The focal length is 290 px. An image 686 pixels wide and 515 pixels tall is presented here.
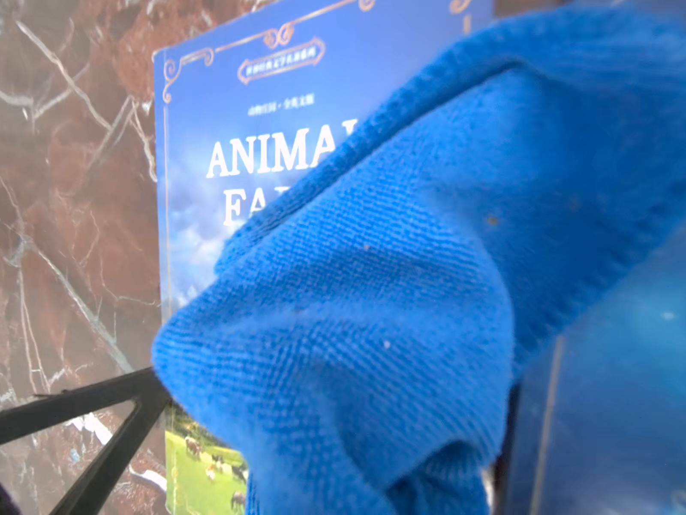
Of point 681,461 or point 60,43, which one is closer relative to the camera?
point 681,461

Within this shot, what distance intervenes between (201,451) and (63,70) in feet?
0.814

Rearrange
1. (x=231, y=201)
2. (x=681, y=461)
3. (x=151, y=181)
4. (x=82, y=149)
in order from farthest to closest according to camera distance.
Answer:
1. (x=82, y=149)
2. (x=151, y=181)
3. (x=231, y=201)
4. (x=681, y=461)

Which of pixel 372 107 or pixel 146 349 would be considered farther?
pixel 146 349

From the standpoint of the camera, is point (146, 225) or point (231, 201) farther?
point (146, 225)

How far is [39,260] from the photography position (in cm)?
23.0

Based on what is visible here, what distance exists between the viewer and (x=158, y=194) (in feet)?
0.489

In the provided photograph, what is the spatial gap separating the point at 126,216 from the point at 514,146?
0.668ft

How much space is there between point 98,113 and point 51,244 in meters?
0.101

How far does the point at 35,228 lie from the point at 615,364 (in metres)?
0.347

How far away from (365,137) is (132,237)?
162 mm

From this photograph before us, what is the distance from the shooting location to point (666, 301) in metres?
0.064

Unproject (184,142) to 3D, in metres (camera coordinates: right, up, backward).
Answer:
(-0.073, 0.050, -0.138)

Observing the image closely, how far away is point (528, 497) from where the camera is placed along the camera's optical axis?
3.09 inches

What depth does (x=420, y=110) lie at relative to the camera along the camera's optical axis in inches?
3.02

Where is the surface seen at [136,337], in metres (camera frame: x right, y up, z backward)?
(-0.122, -0.044, -0.177)

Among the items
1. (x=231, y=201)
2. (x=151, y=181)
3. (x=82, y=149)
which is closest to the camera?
(x=231, y=201)

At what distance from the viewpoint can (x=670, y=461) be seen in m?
0.065

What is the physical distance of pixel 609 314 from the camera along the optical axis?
6.8cm

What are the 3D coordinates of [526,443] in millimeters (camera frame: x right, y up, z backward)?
(51, -48, -78)

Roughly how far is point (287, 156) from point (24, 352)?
29.5cm

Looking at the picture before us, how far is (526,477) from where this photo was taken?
0.258 ft

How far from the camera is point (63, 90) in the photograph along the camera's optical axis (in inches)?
8.14
